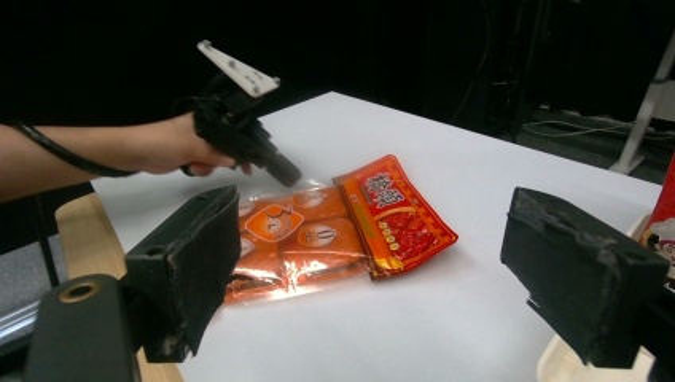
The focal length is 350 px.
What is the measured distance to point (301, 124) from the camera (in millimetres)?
641

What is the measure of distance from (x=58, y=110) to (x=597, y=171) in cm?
126.8

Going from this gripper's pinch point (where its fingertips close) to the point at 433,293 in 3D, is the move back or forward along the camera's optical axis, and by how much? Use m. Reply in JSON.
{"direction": "forward", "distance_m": 0.186}

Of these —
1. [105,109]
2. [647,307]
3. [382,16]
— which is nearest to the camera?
[647,307]

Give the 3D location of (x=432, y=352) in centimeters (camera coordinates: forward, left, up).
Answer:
(25.4, -7.0, -12.0)

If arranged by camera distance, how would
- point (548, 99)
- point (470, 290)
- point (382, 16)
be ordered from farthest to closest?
point (548, 99)
point (382, 16)
point (470, 290)

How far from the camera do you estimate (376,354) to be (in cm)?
25.8

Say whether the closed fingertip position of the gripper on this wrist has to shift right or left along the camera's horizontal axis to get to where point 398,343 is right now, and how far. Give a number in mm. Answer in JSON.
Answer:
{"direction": "right", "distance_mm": 38}

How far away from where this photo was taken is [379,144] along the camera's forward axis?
0.547 meters

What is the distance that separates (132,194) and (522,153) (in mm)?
552

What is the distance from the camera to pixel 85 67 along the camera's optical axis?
0.981m

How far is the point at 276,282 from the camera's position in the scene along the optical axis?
0.324 metres

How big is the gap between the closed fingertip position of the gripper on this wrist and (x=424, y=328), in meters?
0.198

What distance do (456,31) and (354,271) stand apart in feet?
4.521

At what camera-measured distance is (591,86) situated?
1.876m

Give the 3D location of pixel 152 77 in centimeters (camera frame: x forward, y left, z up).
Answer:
(110.5, 59.3, 36.4)

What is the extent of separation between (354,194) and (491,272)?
6.43 inches

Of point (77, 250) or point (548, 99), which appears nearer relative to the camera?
point (77, 250)

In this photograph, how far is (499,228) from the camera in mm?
359

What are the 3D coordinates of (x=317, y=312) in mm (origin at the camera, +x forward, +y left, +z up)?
(293, 16, -104)

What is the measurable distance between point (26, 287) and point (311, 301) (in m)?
1.478

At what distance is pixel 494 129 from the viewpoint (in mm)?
1784

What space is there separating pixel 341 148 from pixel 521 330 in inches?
14.07

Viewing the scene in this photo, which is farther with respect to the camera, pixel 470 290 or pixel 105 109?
pixel 105 109

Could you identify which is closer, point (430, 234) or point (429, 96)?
point (430, 234)

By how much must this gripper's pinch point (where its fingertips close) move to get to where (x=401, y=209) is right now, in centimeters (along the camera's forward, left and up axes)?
(25.1, -5.9, -1.3)

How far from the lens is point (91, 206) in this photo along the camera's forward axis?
1.674 ft
